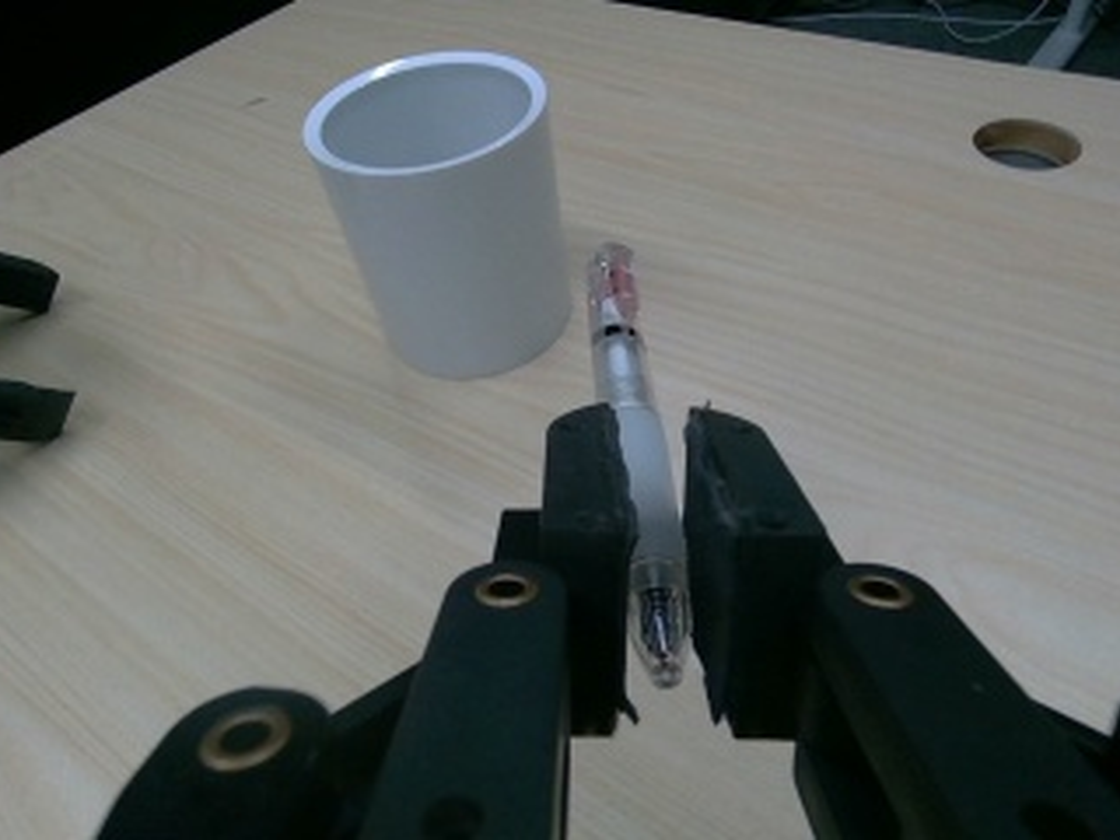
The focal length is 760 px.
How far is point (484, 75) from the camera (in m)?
0.29
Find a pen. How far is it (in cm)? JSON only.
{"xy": [659, 614], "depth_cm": 9.1}
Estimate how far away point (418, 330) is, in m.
0.29
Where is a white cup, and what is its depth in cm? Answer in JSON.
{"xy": [428, 131], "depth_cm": 30.8}
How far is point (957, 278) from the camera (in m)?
0.32
